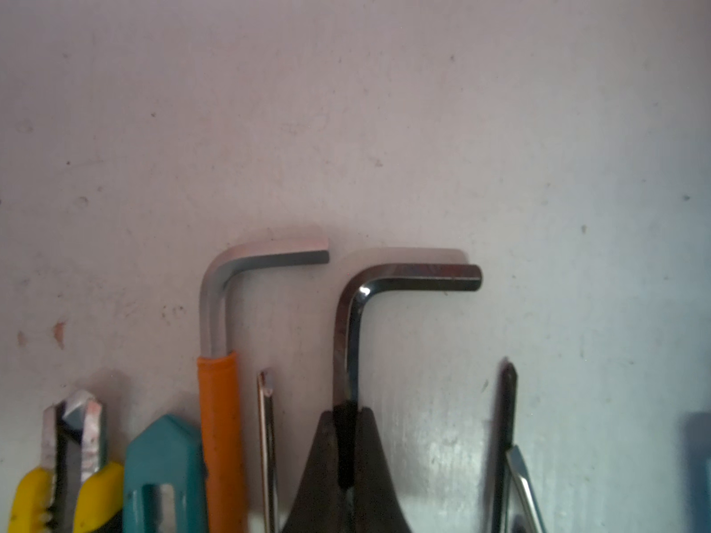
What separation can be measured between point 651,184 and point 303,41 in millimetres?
123

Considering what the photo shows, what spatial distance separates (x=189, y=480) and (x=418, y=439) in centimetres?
7.2

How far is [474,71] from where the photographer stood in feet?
0.327

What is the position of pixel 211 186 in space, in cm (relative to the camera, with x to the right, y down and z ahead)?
(-4.7, -2.5, 9.5)

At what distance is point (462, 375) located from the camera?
0.334ft

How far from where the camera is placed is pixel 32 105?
9.0cm

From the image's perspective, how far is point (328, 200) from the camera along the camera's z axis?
0.097m

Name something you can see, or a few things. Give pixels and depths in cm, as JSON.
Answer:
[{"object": "orange hex key", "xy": [220, 416], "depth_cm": 8.8}]

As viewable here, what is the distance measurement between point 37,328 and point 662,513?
0.215 metres

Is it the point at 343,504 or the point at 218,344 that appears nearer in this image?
the point at 343,504

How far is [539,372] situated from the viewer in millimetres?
103

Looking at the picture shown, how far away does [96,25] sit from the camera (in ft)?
0.298

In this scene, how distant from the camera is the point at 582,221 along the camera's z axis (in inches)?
4.06

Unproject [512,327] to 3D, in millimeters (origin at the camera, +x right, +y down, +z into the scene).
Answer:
(51, 19, 102)

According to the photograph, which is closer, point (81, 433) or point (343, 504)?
point (343, 504)

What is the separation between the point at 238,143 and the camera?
0.095 meters

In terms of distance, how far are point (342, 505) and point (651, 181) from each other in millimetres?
131
